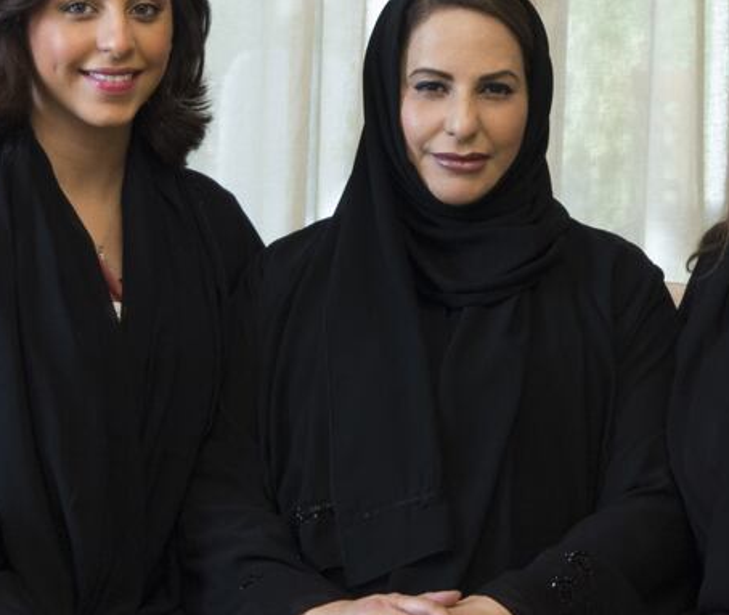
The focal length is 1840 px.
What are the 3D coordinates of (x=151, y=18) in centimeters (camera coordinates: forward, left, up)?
(272, 31, 42)

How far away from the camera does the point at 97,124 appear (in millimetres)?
2680

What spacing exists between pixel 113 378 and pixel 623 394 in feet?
2.46

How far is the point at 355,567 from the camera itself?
260 centimetres

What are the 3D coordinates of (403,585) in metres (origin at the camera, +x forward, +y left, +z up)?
(2.59, -0.06, -0.39)

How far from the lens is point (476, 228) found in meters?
2.77

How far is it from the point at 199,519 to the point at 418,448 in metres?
0.33

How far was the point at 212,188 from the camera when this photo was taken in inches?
115

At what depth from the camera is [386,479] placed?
262 cm

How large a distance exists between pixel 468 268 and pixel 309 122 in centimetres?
108

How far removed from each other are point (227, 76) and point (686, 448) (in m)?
1.55

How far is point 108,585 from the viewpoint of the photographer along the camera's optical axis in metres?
2.55

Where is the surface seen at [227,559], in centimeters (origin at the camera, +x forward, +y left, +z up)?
(259, 19, -35)

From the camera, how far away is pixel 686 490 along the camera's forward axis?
261 cm

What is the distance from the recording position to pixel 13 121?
2681mm

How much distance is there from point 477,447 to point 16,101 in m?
0.83

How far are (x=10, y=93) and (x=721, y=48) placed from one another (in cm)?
180

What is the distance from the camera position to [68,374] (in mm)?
2541
